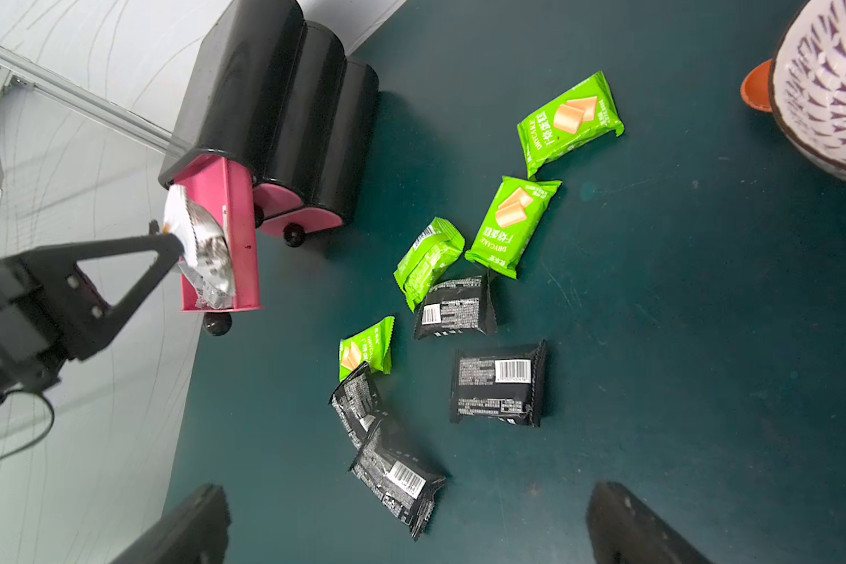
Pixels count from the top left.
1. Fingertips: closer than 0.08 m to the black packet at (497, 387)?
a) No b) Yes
a
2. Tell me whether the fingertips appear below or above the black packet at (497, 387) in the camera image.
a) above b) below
b
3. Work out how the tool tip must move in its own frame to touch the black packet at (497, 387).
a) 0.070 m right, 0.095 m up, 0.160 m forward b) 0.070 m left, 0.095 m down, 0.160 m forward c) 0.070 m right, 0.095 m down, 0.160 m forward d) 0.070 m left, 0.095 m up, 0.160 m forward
c
